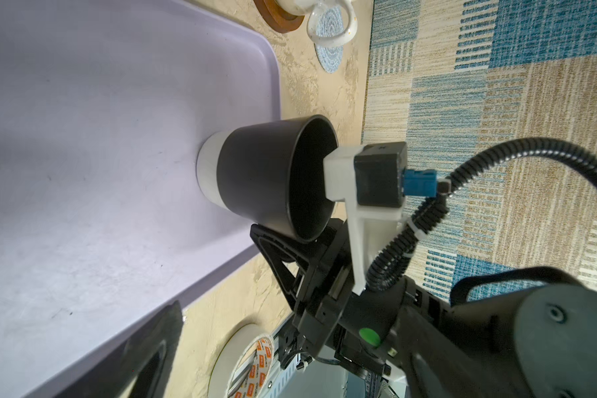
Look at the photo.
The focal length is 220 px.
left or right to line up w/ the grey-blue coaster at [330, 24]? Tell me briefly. Pretty sure it's right.
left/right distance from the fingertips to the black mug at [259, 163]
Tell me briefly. It's 1.7 cm left.
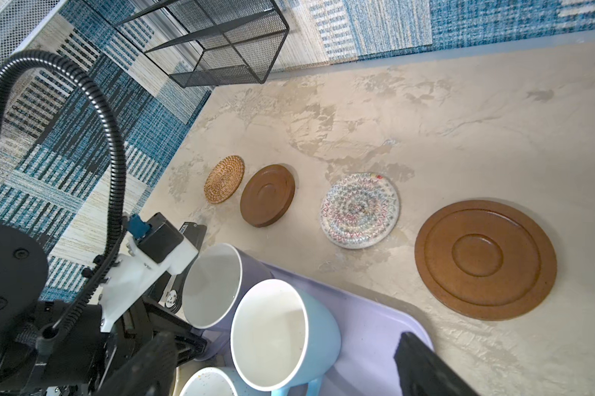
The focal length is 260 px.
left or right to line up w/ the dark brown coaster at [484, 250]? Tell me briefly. Pretty sure it's right.
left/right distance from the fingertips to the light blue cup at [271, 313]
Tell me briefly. It's 1.3 cm left.
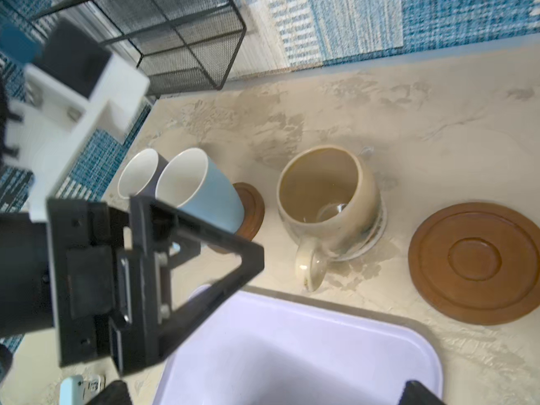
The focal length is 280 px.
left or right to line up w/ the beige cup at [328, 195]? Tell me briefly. Pretty sure it's right.
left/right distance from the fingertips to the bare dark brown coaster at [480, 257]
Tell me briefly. It's 20.2 cm right.
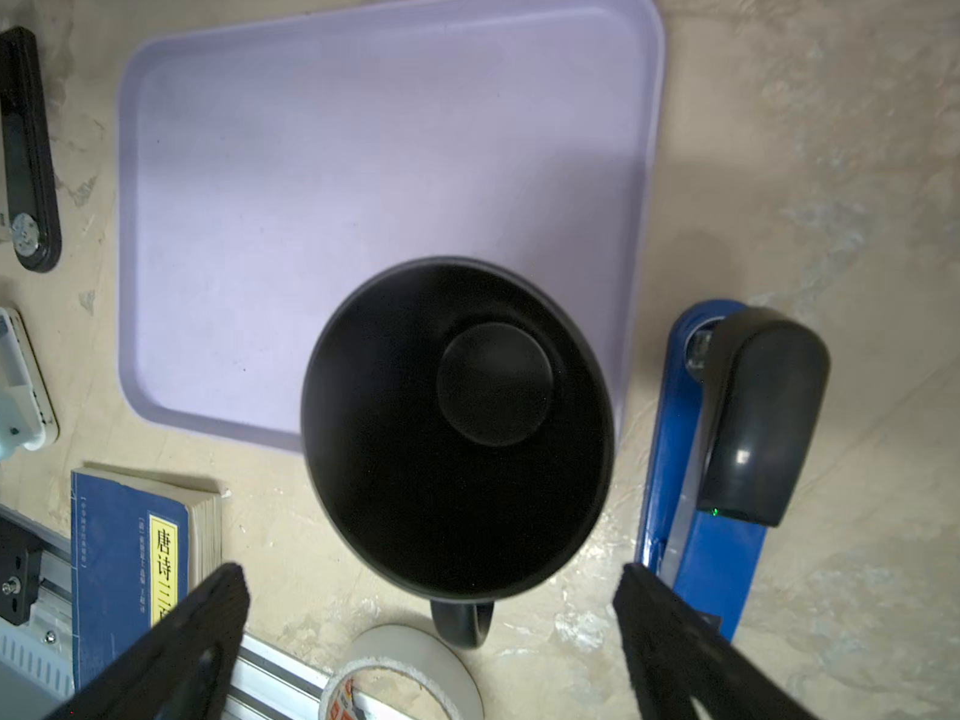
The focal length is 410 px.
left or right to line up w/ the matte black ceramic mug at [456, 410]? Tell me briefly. Pretty sure it's right.
